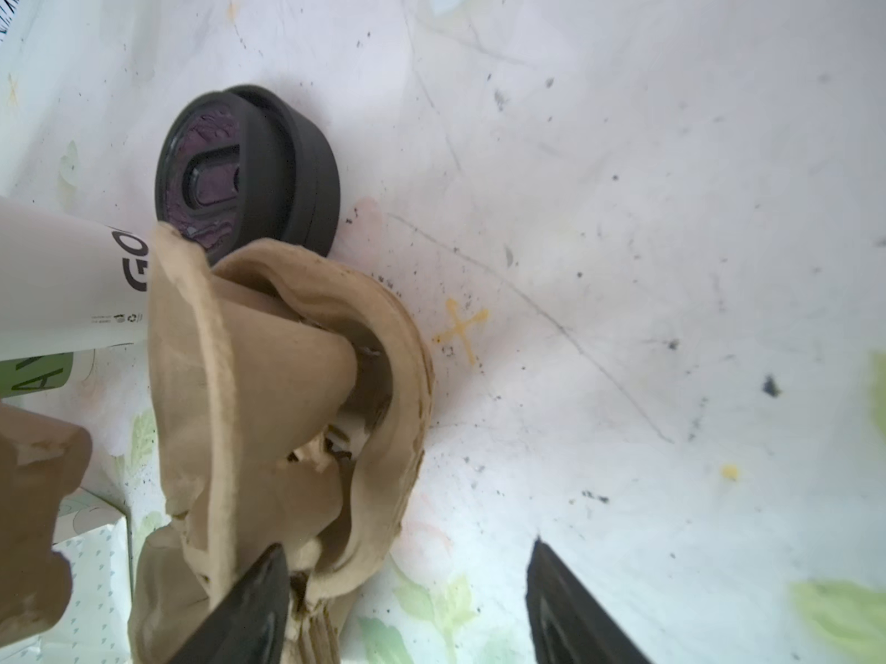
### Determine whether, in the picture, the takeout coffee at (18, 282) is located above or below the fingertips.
above

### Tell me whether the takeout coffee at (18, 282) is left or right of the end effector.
left

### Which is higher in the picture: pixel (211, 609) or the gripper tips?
the gripper tips

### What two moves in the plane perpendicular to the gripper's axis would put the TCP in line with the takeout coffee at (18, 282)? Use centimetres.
left by 17.3 cm and up by 3.8 cm

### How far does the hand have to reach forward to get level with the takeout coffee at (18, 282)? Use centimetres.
10.3 cm

